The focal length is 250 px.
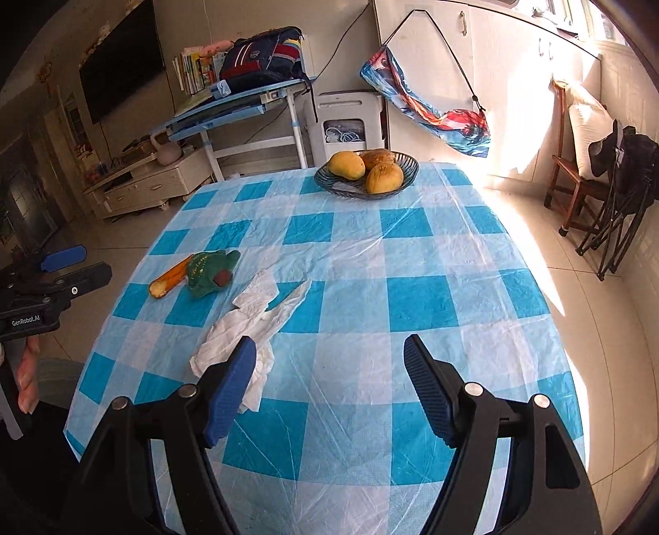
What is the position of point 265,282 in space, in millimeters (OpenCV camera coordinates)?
(-61, 6, 237)

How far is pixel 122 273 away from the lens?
105.6 centimetres

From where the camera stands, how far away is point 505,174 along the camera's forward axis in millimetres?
980

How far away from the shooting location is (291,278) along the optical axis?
0.784 ft

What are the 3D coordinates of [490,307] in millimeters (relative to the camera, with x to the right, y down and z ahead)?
(133, 25, 178)

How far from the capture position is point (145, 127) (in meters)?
1.34

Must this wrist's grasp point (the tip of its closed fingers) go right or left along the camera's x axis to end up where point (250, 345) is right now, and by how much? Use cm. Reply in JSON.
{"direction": "left", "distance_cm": 3.7}

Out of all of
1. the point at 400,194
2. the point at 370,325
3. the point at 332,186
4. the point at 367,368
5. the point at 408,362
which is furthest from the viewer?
the point at 332,186

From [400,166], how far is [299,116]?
41.12 inches

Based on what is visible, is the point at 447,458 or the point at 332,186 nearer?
the point at 447,458

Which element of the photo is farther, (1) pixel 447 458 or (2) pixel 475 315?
(2) pixel 475 315

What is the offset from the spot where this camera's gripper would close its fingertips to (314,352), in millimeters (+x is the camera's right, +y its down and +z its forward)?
(-13, 20, 53)

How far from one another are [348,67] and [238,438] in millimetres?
1458

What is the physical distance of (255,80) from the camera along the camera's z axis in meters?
0.74

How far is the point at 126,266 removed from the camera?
3.578ft

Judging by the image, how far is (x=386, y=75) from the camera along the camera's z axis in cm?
77.5

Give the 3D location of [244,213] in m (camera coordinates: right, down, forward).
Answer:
(-0.121, -0.088, 0.336)

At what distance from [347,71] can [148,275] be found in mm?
1319

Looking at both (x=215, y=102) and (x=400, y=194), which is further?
(x=215, y=102)

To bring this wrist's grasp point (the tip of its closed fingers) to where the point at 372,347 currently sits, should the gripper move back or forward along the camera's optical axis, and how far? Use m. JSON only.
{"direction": "forward", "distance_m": 0.049}

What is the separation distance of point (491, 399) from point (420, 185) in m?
0.32

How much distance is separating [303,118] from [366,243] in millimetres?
1152

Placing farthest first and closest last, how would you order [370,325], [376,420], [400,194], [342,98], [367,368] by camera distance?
1. [342,98]
2. [400,194]
3. [370,325]
4. [367,368]
5. [376,420]

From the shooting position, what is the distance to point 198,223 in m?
0.34

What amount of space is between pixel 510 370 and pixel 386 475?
11.1 cm

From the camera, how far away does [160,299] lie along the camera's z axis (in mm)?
245

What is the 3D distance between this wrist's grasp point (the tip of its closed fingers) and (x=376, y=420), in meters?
0.06
